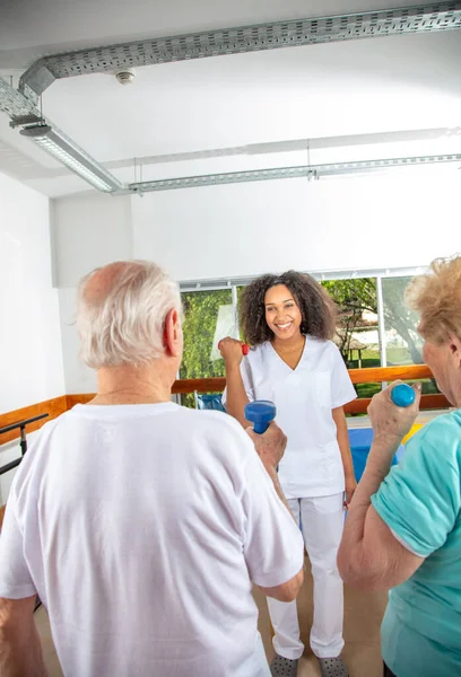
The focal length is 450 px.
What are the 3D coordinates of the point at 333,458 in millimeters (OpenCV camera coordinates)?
(430, 500, 1855)

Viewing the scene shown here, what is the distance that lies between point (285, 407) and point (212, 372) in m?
3.24

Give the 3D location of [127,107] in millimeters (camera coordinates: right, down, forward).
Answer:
(-697, -1558, 3010)

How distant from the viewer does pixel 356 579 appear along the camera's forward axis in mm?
847

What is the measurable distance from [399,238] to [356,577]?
421cm

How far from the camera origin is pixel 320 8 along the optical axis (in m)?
2.17

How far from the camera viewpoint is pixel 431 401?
3035 mm

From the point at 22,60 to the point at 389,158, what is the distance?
3059 mm

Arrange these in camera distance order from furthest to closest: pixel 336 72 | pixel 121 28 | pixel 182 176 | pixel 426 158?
pixel 182 176 > pixel 426 158 > pixel 336 72 > pixel 121 28

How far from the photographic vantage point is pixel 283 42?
218cm

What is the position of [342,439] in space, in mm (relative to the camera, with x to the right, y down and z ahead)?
(509, 458, 2021)

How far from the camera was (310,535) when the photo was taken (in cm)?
185

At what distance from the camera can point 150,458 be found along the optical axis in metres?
0.73

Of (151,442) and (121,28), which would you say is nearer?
(151,442)

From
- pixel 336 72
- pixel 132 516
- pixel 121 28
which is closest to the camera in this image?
pixel 132 516

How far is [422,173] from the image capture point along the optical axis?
4449 mm

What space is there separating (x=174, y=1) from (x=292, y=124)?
1533 millimetres

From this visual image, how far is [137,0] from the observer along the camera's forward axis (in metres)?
2.06

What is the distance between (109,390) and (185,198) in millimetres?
4129

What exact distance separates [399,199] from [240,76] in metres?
2.42

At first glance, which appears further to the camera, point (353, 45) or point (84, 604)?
point (353, 45)

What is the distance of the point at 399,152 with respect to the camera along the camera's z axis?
13.3 feet
